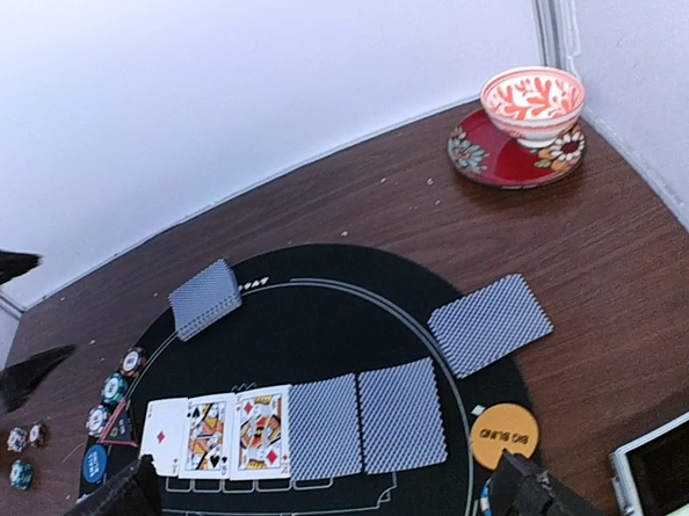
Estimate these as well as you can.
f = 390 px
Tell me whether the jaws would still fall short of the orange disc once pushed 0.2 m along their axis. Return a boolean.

False

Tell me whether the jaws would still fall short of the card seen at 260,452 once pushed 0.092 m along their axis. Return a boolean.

True

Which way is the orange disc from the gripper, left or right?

right

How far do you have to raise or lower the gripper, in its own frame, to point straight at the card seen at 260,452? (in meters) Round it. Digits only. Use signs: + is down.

0.18

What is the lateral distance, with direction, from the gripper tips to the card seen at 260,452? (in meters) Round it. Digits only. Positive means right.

-0.06

